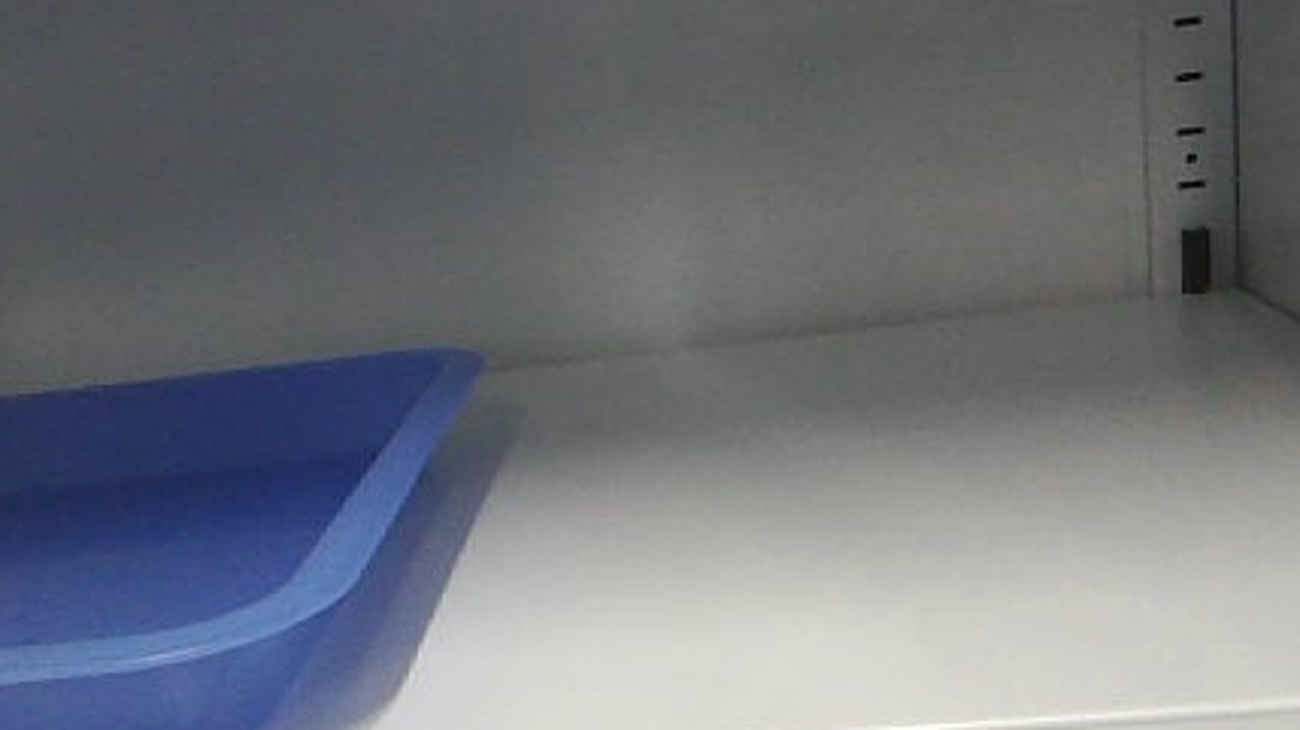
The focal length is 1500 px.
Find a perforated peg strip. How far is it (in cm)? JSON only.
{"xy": [1195, 46], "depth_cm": 56.1}
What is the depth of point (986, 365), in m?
0.51
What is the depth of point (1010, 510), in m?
0.37
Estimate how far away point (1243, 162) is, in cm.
56.0
